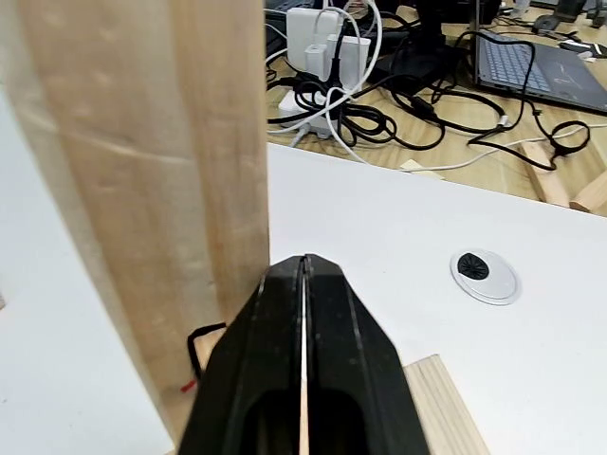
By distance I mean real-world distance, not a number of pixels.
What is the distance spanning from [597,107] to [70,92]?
710 millimetres

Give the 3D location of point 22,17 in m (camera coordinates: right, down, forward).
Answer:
(-0.047, -0.038, 0.046)

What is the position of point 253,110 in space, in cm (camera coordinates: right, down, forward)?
(-1.2, -3.2, 6.9)

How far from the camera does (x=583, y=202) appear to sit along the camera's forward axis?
12.60 inches

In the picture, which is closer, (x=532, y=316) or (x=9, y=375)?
(x=9, y=375)

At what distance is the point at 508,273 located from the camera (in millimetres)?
256

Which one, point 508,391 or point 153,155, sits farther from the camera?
point 508,391

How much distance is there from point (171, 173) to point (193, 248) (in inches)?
0.83

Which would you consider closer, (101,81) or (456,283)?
(101,81)

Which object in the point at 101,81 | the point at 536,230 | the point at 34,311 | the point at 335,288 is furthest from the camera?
the point at 536,230

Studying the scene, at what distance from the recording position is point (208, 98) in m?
0.063

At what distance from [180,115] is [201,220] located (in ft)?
0.085

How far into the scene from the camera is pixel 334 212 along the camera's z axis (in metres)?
0.296

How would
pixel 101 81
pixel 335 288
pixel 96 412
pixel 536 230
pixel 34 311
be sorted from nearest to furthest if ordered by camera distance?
pixel 101 81, pixel 335 288, pixel 96 412, pixel 34 311, pixel 536 230

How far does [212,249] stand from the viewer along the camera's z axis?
0.268 feet

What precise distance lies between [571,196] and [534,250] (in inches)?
5.05

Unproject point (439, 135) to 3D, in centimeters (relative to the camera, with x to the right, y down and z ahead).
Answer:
(19.6, -15.6, 41.4)

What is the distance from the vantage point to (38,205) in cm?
29.1

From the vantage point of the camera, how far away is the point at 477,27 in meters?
0.481

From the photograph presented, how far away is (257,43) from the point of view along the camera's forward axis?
6.3 centimetres

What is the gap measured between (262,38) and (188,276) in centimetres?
6.3

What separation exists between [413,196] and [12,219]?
15.99 inches

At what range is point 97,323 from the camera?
0.215 metres
